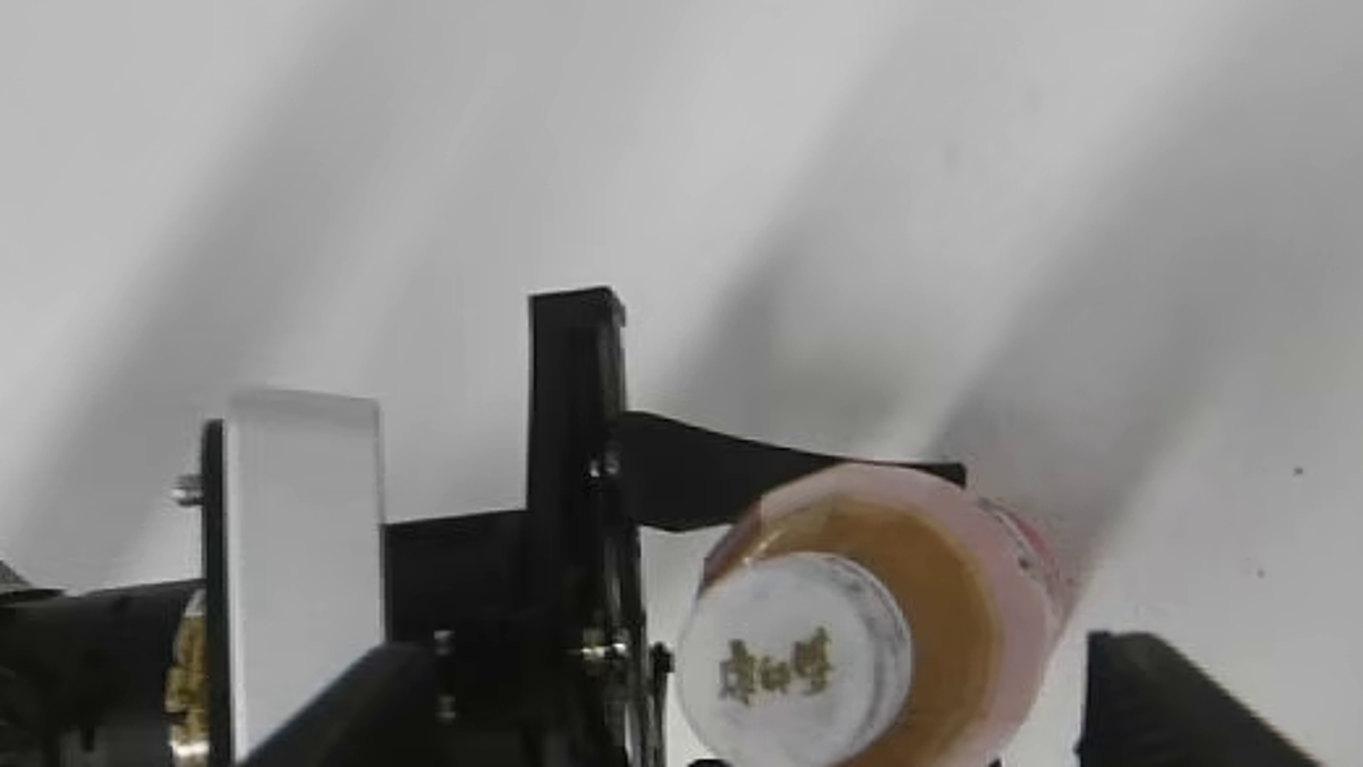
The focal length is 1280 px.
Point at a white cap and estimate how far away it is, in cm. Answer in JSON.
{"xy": [796, 660], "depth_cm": 16.5}
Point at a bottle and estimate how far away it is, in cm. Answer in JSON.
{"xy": [877, 621], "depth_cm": 16.7}
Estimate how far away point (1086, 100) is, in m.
0.380
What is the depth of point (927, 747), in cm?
19.8
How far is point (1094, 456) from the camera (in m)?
0.375
